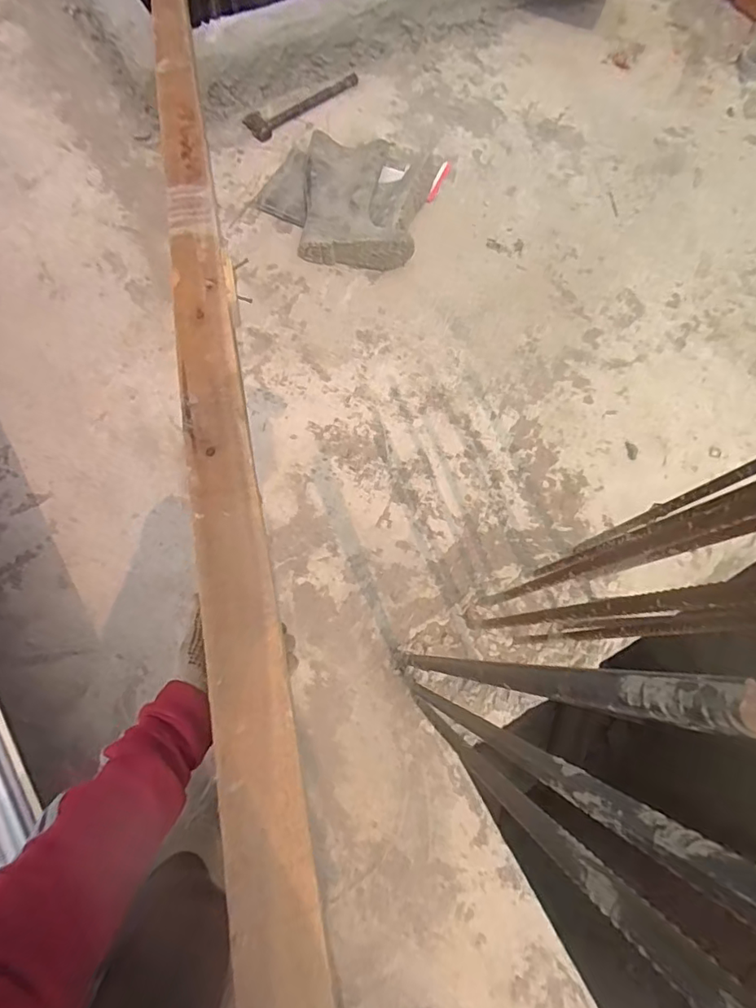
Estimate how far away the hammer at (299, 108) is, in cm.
144.9
